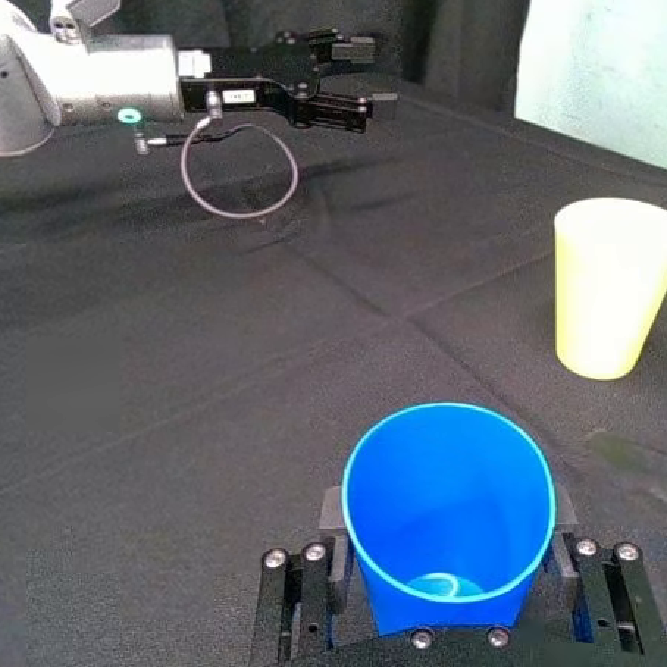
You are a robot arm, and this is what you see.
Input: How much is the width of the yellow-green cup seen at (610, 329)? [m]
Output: Measured across, the yellow-green cup seen at (610, 329) comes to 0.054 m.
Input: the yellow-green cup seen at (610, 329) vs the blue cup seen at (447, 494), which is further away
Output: Out of the yellow-green cup seen at (610, 329) and the blue cup seen at (447, 494), the one further from the camera is the yellow-green cup.
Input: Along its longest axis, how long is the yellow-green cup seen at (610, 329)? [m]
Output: The estimated length of the yellow-green cup seen at (610, 329) is 0.094 m.
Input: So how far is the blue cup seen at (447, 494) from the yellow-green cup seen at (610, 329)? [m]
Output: distance from the blue cup seen at (447, 494) to the yellow-green cup seen at (610, 329) is roughly 0.143 m
